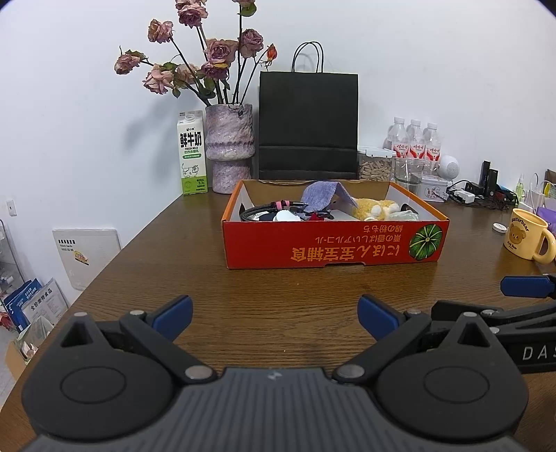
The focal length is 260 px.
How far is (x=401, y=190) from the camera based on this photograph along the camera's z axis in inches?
18.85

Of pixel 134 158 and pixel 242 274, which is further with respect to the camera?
pixel 134 158

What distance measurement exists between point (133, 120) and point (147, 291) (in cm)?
68.1

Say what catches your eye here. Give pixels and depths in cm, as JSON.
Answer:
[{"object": "box", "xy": [334, 243], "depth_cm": 33.2}]

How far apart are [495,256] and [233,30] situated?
0.874 meters

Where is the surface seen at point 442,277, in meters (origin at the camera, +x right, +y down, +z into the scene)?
(0.240, 0.065, 0.315)

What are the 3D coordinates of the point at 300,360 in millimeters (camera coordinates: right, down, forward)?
(22, 115, 212)

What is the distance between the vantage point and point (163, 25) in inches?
16.55

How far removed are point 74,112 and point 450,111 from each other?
1.350 m

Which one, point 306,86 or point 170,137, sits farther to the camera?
point 170,137

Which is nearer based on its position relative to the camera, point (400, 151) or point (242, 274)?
point (242, 274)

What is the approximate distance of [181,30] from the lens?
0.587m

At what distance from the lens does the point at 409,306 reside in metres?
0.268

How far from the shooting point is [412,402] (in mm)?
43

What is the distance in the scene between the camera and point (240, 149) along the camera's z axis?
0.636m

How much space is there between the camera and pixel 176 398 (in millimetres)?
47

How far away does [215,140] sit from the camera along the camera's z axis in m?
0.623

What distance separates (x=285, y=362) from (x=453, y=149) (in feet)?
2.884
